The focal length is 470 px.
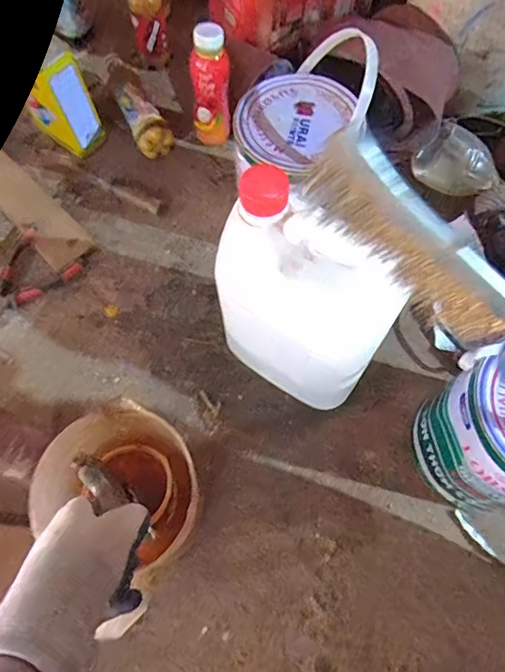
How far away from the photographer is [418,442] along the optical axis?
57.7 cm

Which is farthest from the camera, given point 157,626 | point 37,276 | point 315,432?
point 37,276

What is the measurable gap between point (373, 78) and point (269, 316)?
291 millimetres

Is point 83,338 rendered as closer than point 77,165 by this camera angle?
Yes

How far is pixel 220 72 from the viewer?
0.69m

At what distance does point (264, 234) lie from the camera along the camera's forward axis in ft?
1.35

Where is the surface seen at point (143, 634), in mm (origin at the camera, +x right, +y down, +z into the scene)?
(-121, 332, 523)

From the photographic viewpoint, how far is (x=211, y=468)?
23.21 inches

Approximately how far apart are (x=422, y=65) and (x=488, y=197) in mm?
220

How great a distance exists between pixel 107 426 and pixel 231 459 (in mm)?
217

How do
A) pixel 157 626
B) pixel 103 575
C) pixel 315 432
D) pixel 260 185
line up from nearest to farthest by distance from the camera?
pixel 103 575 → pixel 260 185 → pixel 157 626 → pixel 315 432

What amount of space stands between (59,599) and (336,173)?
0.25m

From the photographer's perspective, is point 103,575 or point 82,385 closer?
point 103,575

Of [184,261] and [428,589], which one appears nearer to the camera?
[428,589]

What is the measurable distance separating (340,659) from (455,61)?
0.84 metres

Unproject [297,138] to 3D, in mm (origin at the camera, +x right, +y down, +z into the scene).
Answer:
(54, -239, 567)

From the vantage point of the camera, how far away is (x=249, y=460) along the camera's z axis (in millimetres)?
602

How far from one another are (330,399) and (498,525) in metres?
0.26

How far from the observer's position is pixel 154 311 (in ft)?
2.25

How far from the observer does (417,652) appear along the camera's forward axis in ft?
1.71

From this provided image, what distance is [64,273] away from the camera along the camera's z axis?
2.302 feet

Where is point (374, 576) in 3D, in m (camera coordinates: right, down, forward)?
(0.142, 0.281, 0.550)

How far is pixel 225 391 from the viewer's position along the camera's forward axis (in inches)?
25.08
